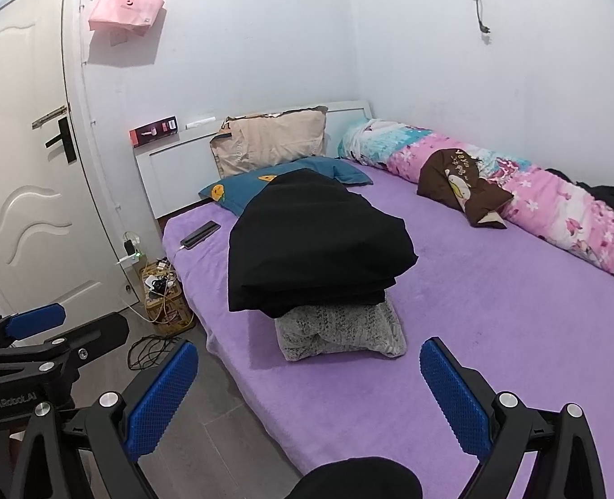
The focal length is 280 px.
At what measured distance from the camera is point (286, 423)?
0.402 meters

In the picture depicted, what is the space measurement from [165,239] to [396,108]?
1.546 m

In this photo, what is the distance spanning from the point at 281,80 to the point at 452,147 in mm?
1010

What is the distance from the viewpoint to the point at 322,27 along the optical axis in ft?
4.617

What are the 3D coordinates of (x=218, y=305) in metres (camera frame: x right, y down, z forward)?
(-0.220, 0.136, 0.654)

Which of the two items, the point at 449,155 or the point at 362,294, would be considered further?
the point at 449,155

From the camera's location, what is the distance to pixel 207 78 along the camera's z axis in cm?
116.0

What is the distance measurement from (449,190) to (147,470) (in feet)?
4.932

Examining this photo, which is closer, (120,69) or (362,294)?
(362,294)

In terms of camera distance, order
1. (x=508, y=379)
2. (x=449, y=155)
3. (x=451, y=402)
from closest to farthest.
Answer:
(x=451, y=402) < (x=508, y=379) < (x=449, y=155)

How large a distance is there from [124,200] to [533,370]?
1.639 metres

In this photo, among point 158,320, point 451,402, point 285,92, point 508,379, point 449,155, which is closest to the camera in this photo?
point 451,402

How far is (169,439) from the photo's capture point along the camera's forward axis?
0.687m

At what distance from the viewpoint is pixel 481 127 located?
43.82 inches

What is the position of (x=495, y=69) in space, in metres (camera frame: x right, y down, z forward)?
(0.936, -0.923, 0.929)

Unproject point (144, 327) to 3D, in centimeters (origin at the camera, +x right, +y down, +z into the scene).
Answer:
(-84.3, 39.1, 121.8)

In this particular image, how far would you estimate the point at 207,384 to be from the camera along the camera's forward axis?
0.891 m

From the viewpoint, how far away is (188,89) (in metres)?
1.131

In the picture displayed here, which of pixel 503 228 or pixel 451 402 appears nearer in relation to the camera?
pixel 451 402

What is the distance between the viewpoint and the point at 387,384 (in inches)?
16.96

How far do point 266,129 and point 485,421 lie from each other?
4.683ft

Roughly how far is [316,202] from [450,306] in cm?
36.9

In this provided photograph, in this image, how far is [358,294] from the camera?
0.425m
